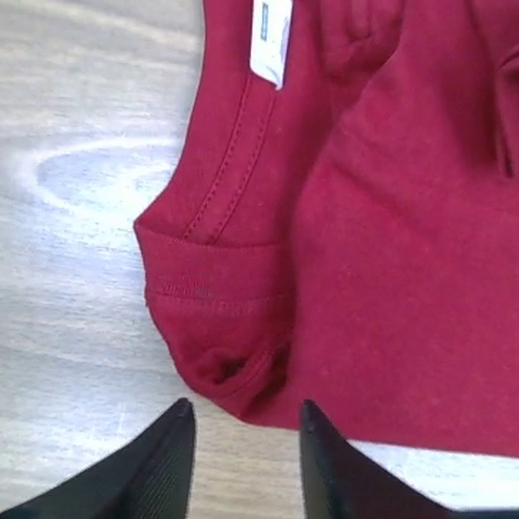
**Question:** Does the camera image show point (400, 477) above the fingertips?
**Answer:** no

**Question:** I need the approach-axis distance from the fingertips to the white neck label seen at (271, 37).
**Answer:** 0.103 meters

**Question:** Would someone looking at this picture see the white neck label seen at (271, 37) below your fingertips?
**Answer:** no

